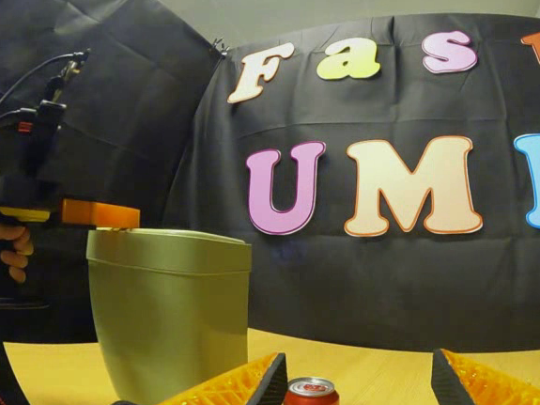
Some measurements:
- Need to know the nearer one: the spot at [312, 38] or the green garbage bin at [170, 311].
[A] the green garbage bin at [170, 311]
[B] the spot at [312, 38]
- A
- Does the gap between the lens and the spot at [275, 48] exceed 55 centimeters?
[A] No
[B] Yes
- B
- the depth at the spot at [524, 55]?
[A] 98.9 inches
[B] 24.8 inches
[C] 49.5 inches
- B
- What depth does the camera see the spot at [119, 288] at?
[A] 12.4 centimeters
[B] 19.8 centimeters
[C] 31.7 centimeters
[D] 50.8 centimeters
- C
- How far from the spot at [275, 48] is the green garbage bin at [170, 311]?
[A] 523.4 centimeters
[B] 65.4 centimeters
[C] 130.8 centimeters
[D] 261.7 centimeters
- C
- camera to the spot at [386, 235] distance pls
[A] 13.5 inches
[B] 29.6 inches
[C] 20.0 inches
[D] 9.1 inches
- B
